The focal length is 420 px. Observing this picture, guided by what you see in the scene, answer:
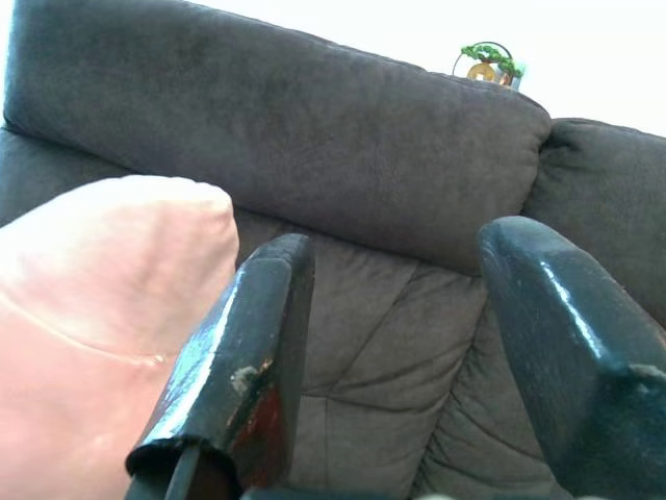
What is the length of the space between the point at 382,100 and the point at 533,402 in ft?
1.350

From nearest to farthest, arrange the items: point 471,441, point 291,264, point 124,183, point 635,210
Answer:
point 291,264
point 124,183
point 635,210
point 471,441

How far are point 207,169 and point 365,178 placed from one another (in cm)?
17.6

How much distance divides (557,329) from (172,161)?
47.2cm

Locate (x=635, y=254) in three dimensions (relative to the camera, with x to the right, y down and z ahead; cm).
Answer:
(32.0, 1.5, 43.8)

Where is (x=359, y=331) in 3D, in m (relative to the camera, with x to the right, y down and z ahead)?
(0.032, 0.107, 0.492)

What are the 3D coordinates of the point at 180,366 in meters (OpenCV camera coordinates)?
(-0.021, 0.017, 0.057)

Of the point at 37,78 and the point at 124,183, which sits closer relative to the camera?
the point at 124,183

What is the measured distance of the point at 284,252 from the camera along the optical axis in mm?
76

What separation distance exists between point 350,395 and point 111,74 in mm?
453

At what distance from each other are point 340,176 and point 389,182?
0.053 metres

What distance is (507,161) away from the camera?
44.9 centimetres

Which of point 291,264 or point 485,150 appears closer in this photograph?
point 291,264

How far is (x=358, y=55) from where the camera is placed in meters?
0.463

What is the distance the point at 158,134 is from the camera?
0.462 metres

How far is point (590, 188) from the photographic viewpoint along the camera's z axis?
444mm

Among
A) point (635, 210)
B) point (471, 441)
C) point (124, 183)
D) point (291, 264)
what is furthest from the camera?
point (471, 441)

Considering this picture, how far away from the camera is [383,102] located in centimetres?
44.5

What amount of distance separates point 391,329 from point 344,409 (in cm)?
11.2

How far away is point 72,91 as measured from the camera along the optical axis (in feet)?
1.535

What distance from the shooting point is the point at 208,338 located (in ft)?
0.192

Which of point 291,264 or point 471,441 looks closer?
point 291,264

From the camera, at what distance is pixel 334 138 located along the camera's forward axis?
1.456 ft
